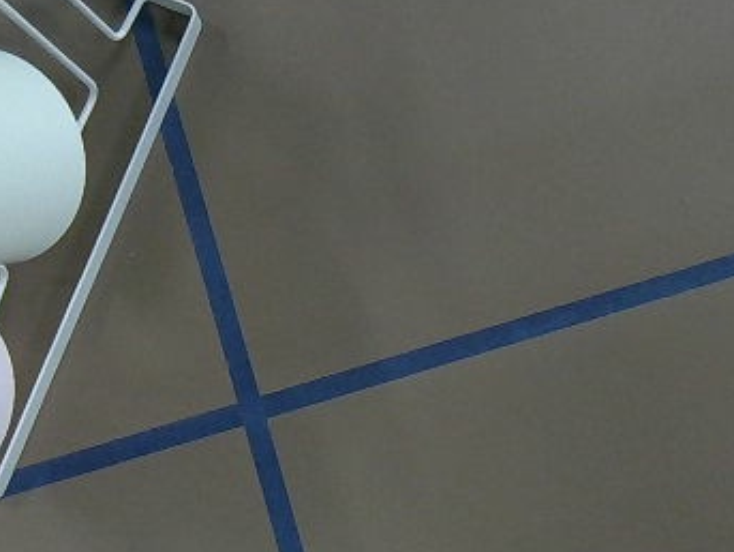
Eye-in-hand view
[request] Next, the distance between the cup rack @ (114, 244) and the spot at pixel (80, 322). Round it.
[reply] 4 centimetres.
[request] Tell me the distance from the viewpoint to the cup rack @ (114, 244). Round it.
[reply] 44 centimetres.
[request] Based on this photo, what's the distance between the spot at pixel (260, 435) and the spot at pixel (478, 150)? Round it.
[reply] 16 centimetres.
